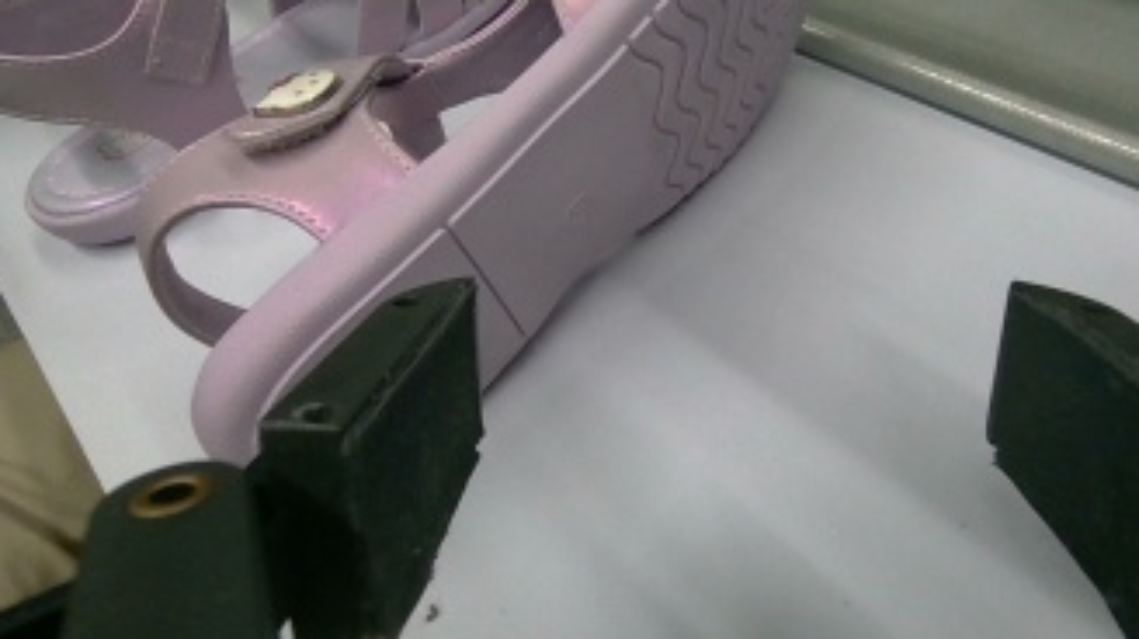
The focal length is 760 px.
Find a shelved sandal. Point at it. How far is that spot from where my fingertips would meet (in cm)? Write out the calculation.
Where the fingertips would meet: at (722, 311), depth ≈ 11.2 cm
Shelved sandal: at (633, 53), depth ≈ 14.7 cm
Ahead = object depth − fingertip depth = 14.7 − 11.2 = 3.5 cm
Right of the fingertips ≈ -1.4 cm
Down from the fingertips ≈ -4.8 cm
Straight-line distance = √(ahead² + right² + down²) = √(3.5² + (-1.4)² + (-4.8)²) = 6.1 cm
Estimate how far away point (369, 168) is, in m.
0.14
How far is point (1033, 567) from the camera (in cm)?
13.0
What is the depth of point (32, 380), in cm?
30.5
